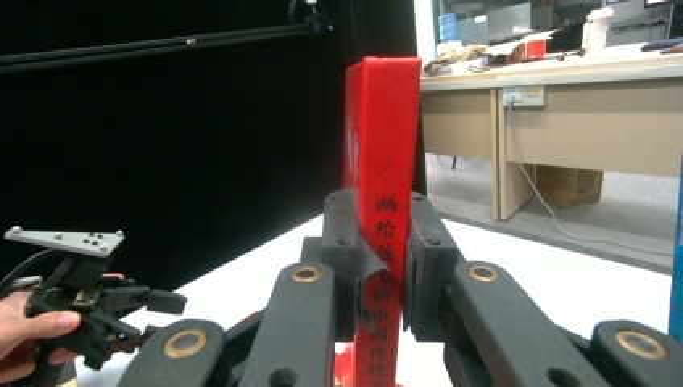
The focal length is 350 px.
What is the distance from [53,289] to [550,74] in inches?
63.66

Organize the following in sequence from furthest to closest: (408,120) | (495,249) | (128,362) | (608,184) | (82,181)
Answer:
(608,184) → (82,181) → (495,249) → (128,362) → (408,120)

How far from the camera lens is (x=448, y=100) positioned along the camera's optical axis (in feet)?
5.67

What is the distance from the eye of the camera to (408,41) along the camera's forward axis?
54.80 inches

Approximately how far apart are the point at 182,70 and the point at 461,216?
1487mm

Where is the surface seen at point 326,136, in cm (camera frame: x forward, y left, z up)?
(154.1, 6.5, 25.1)

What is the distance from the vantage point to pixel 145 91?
1.05m

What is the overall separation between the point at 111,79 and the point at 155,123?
6.27 inches

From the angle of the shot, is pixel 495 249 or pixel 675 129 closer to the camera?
pixel 495 249

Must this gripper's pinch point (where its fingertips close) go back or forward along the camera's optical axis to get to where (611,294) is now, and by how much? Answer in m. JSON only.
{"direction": "forward", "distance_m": 0.247}

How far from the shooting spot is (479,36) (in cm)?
436.9

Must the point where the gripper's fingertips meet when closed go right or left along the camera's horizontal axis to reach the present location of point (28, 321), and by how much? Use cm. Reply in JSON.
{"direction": "left", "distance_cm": 26.5}

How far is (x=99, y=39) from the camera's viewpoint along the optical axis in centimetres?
96.7

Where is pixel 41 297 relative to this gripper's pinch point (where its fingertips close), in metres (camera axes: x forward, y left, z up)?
(0.186, 0.266, -0.083)

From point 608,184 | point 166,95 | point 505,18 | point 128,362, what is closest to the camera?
point 128,362

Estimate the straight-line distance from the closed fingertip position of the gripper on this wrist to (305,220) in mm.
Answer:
1439

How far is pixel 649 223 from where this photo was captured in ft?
5.10

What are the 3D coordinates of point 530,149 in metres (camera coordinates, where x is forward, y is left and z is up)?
(1.559, -0.848, 0.198)

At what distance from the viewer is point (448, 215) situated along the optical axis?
1.94 metres

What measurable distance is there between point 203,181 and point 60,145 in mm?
399

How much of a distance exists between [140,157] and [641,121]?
170.2 centimetres

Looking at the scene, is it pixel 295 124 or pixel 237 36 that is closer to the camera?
pixel 237 36

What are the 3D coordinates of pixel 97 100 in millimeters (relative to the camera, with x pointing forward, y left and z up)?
(974, 683, 260)

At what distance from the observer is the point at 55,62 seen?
0.89 m

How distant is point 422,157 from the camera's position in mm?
1618

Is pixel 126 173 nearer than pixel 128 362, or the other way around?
pixel 128 362

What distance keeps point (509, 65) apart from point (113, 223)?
5.829 feet
